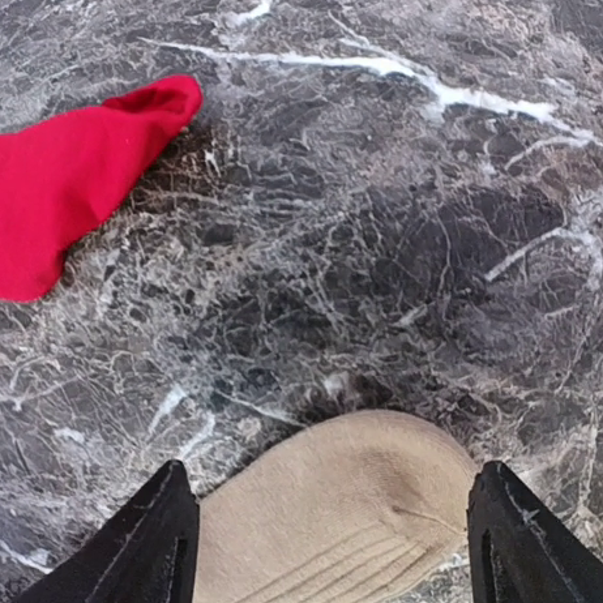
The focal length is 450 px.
Would a coin placed midway between the red sock at x=9, y=197 and the tan sock at x=349, y=510 be on the right of the tan sock at x=349, y=510 in the photo?
Answer: no
Pick the item nearer the photo's left edge: the red sock at x=9, y=197 or the tan sock at x=349, y=510?
Answer: the red sock
